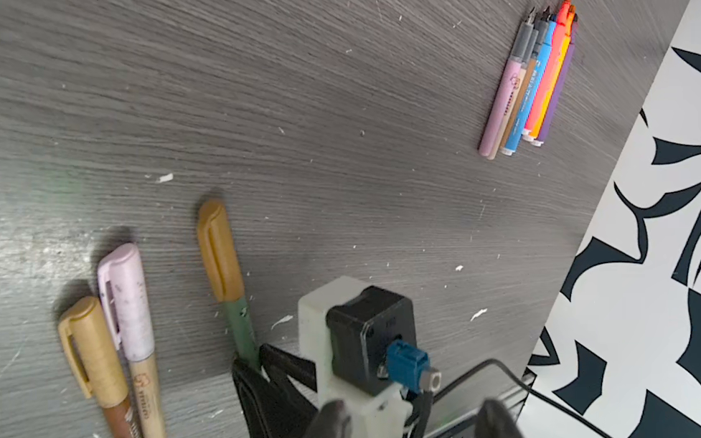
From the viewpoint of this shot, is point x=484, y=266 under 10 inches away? no
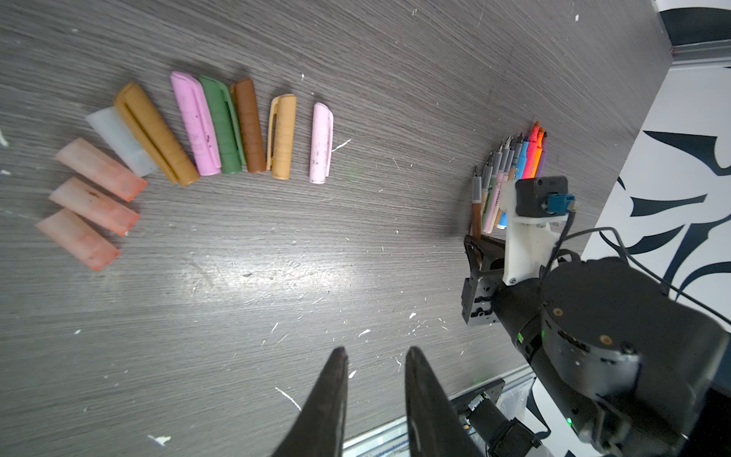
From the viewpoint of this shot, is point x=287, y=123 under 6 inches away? no
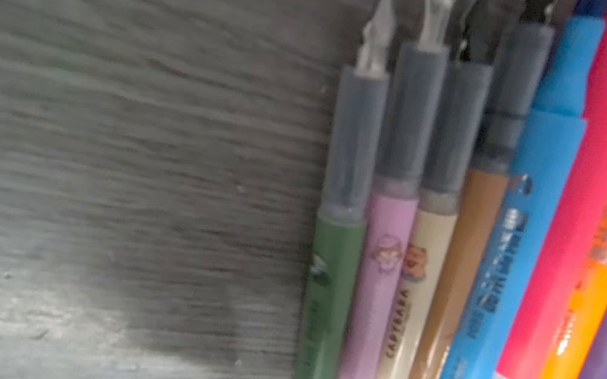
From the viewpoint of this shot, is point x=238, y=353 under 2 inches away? no
